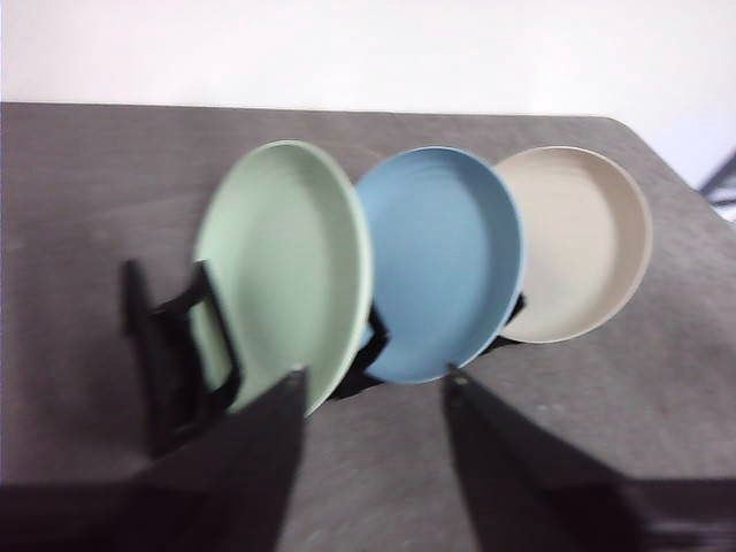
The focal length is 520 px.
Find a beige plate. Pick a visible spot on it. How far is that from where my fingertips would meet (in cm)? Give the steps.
Where the fingertips would meet: pixel (376, 382), depth ≈ 13.3 cm
Beige plate: pixel (587, 219), depth ≈ 52.2 cm
Forward = object depth - fingertip depth = 52.2 - 13.3 = 38.9 cm
Right of the fingertips ≈ 20.9 cm
Down from the fingertips ≈ -8.4 cm
Distance = √(forward² + right² + down²) = √(38.9² + 20.9² + (-8.4)²) = 45.0 cm
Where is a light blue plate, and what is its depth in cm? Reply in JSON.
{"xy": [441, 212], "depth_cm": 45.4}
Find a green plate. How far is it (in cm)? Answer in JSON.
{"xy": [282, 242], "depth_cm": 40.3}
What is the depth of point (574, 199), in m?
0.531
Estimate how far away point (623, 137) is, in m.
0.986
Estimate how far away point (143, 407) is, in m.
0.396
